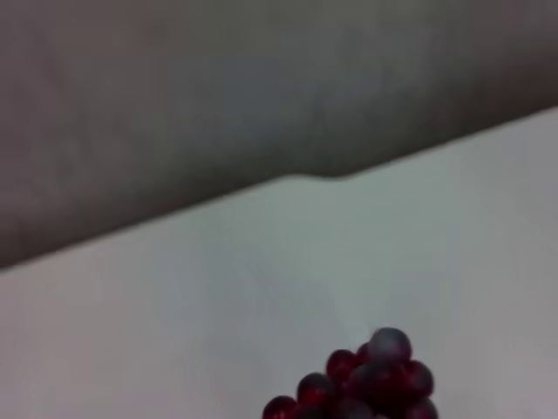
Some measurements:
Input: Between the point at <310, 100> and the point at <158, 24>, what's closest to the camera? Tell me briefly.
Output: Going with the point at <158, 24>.
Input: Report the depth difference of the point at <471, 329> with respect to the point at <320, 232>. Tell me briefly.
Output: Close to -6.2 centimeters.
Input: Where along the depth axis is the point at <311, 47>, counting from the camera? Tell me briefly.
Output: 44.9 centimeters.
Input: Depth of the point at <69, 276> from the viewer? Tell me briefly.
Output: Approximately 44.1 centimeters.
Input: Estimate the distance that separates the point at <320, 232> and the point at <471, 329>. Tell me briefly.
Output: It comes to 13.4 centimeters.
